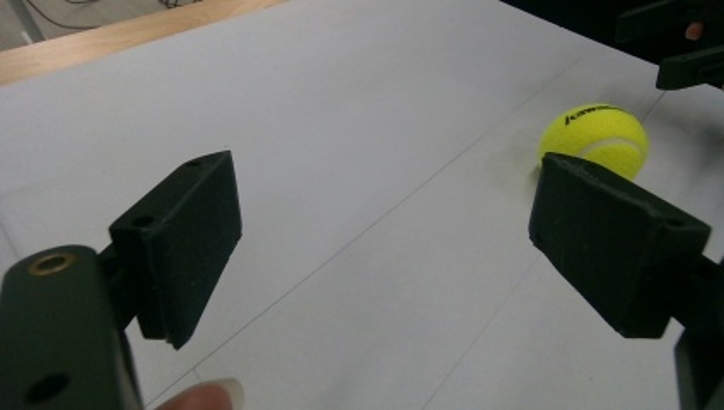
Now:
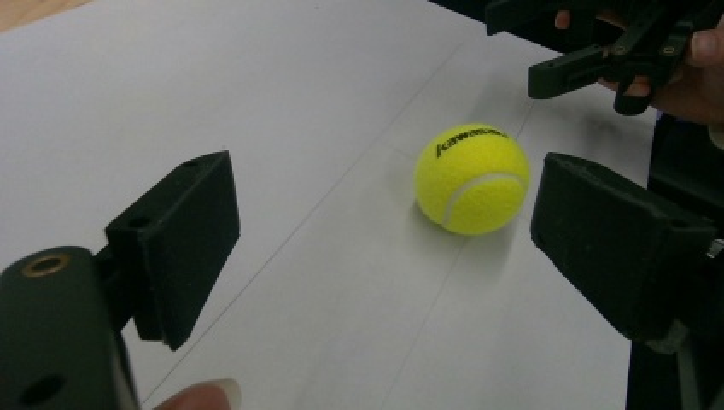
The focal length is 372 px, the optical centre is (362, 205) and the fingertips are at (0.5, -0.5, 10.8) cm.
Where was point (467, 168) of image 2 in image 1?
[593, 132]
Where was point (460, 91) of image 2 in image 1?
[577, 94]
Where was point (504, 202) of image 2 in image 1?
[623, 165]
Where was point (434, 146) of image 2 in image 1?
[563, 118]
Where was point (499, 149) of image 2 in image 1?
[623, 121]
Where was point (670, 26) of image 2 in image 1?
out of view
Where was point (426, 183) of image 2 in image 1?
[553, 145]
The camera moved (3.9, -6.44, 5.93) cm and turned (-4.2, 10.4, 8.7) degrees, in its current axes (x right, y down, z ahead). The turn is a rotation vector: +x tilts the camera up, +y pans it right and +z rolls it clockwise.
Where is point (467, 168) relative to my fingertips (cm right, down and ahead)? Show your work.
In image 1: (593, 132)
Lens distortion: small
Without the rotation = (593, 132) rotated by (4.2, -10.4, -8.7) degrees = (497, 84)
Disparity in y = 84 - 168 = -84 px
Pixels from centre = 84 - 205 = -121 px
Depth = (focal length * move down - pixels from centre * move ahead) / disparity = (372 * (-6.44) - (-121) * 5.93) / (-84) = (-2395.68 - (-717.53)) / (-84) = -1678.15 / (-84) = 20.0 cm
Right of the camera = (x - centre x) * depth / focal length = (467 - 362) * 20.0 / 372 = 5.6 cm
Down from the camera = (y - centre y) * depth / focal length = (168 - 205) * 20.0 / 372 = -2.0 cm
From the fingertips = (right, down, depth) - fingertips = (5.6, -2.0, 20.0) - (0.5, -0.5, 10.8) = (5.1, -1.5, 9.2) cm
Would closing now pinch that exact spot? no
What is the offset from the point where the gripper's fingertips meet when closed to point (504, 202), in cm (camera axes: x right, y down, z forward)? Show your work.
In image 1: (623, 165)
Lens distortion: small
Without the rotation = (623, 165) rotated by (4.2, -10.4, -8.7) degrees = (526, 111)
Disparity in y = 111 - 202 = -91 px
Pixels from centre = 111 - 205 = -94 px
Depth = (focal length * move down - pixels from centre * move ahead) / disparity = (372 * (-6.44) - (-94) * 5.93) / (-91) = (-2395.68 - (-557.42)) / (-91) = -1838.26 / (-91) = 20.2 cm
Right of the camera = (x - centre x) * depth / focal length = (504 - 362) * 20.2 / 372 = 7.7 cm
Down from the camera = (y - centre y) * depth / focal length = (202 - 205) * 20.2 / 372 = -0.2 cm
From the fingertips = (right, down, depth) - fingertips = (7.7, -0.2, 20.2) - (0.5, -0.5, 10.8) = (7.2, 0.3, 9.4) cm
Would closing now pinch that exact spot? no
